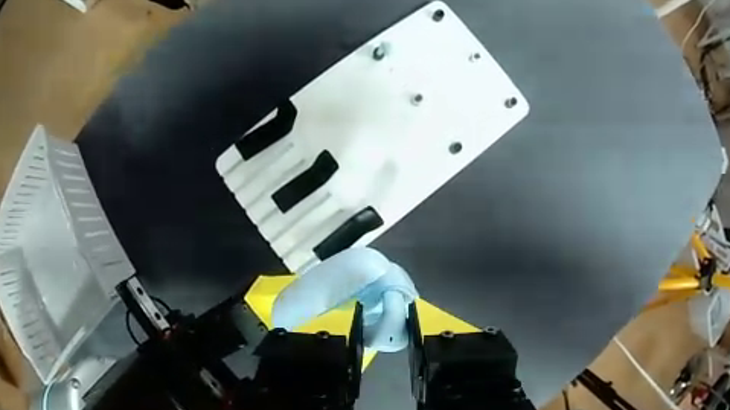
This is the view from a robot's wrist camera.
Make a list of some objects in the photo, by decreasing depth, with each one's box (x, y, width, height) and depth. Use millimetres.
- white board: [216, 2, 313, 271]; 309 mm
- black plastic part: [271, 151, 67, 62]; 276 mm
- black plastic part: [235, 101, 62, 59]; 275 mm
- black plastic part: [314, 207, 70, 54]; 275 mm
- yellow sheet: [244, 276, 236, 93]; 116 mm

